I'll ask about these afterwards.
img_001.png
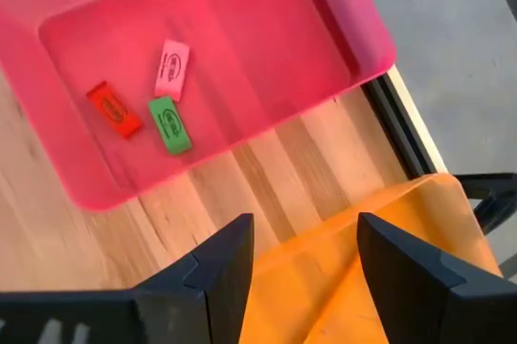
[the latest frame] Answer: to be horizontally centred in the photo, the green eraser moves right.
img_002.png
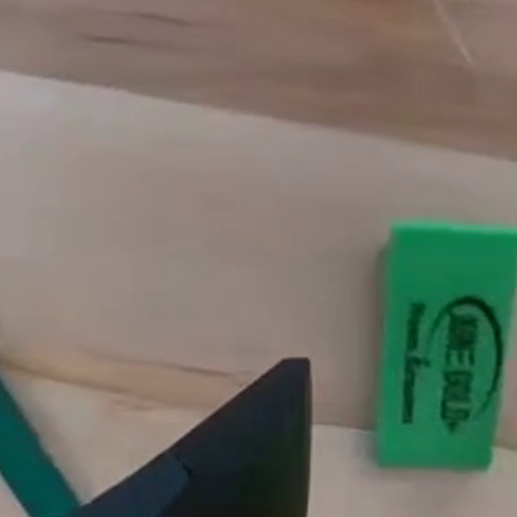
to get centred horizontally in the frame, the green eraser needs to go left.
